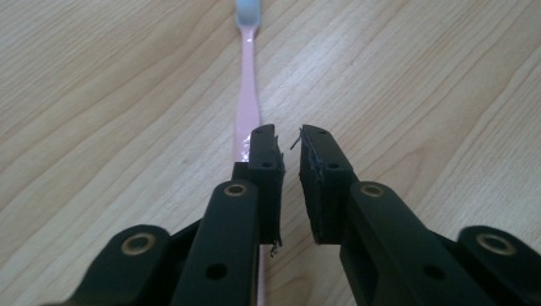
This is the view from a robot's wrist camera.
Tell me if the spot at (382, 128) is beyond 9.4 centimeters from the camera.
Answer:
Yes
Distance, the spot at (109, 35) to the toothbrush near (246, 109)?
Answer:
It's about 8 centimeters.
Work out how far the spot at (334, 64) is from the camera's viewpoint.
Answer:
Close to 14 centimeters.
depth of the toothbrush near (246, 109)
Answer:
The toothbrush near (246, 109) sits about 14 centimeters away.
I want to know how far the spot at (22, 135) is from the camera.
Answer:
Depth: 13 centimeters.
What's the z-distance of the spot at (197, 216) from the camera?
Answer:
Its depth is about 12 centimeters.
Check whether the distance from the camera to the spot at (457, 74) is below 30 centimeters.
Answer:
Yes
